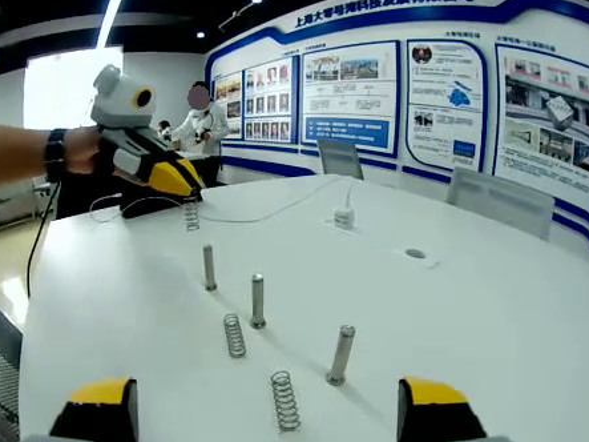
[request] Give an estimate of the distance between the posters at (x=343, y=95) and point (x=382, y=149).
[reply] roughly 2.2 feet
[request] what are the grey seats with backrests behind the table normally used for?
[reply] sitting on
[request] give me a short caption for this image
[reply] Metal pins and springs on a white table, with a hand-held gripper at work
[request] What distance is point (x=212, y=56) from the camera at?
[reply] roughly 13.3 feet
[request] Which one's further back, point (x=327, y=344) or point (x=382, y=149)?
[reply] point (x=382, y=149)
[request] depth of the posters at (x=343, y=95)
[reply] roughly 8.1 feet
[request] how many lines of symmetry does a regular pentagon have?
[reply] A regular pentagon has five lines of symmetry.
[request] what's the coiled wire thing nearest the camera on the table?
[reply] a metal spring
